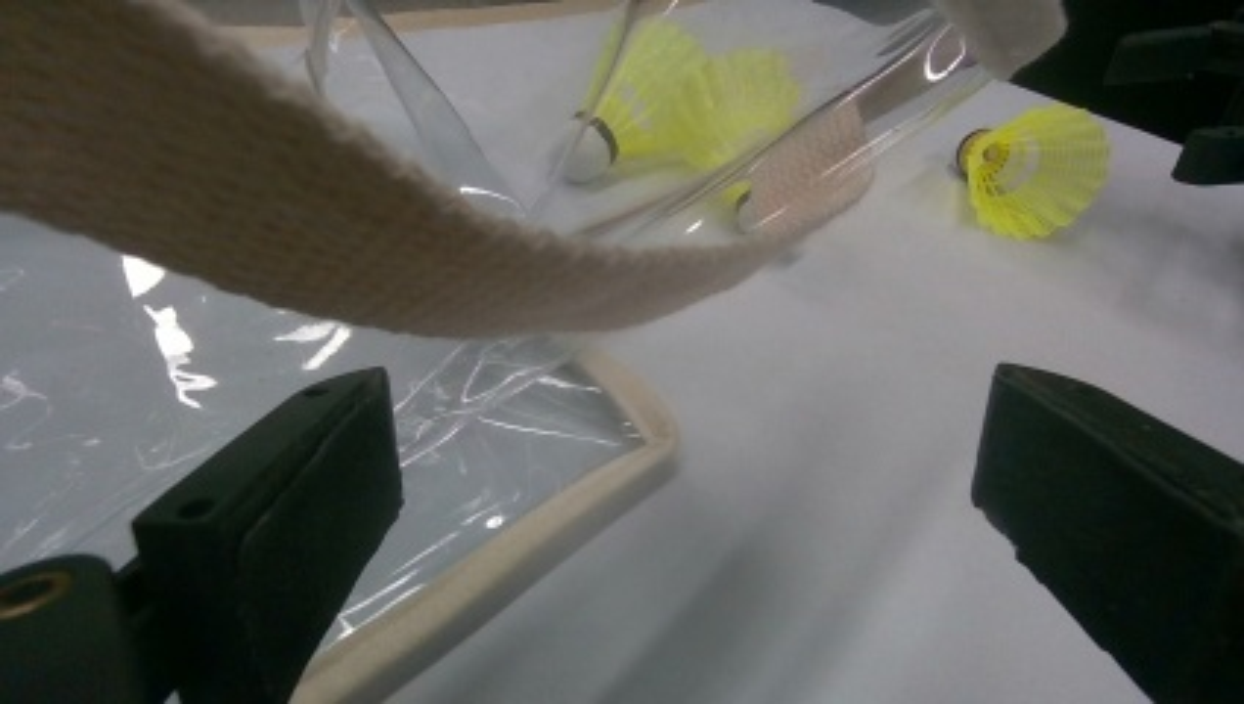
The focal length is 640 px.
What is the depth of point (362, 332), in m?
0.200
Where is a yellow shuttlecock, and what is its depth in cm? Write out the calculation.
Pixel: (1034, 162)
Opposite edges: (1018, 118), (1061, 227)
Size in pixels = sqrt((1061 - 1018)**2 + (227 - 118)**2) = 117 px
Actual size ~ 6.0 cm
Depth = focal length * actual size / size in pixels = 640 * 6.0 / 117 = 32.8 cm
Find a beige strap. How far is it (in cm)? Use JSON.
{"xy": [183, 156], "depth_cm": 4.2}
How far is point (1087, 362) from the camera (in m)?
0.253
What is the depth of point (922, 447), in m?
0.204
